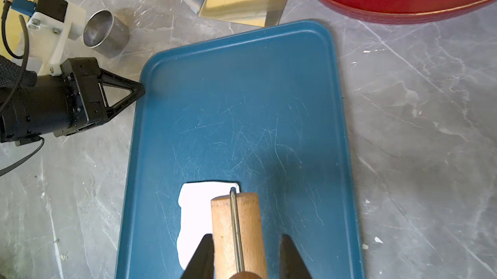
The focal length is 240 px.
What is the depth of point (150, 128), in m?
0.338
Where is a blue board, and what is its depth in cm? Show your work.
Location: (238, 104)
Endpoints: (127, 170), (351, 170)
Span in the image = 351 − 127 = 224 px
Physical span ≈ 27.9 cm
Distance from the camera = focal length × physical span / span in the image = 240 × 27.9 / 224 = 29.9 cm
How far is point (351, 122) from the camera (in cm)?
24.9
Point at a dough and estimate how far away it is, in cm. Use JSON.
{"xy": [195, 213], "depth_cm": 27.7}
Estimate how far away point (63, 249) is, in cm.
33.7
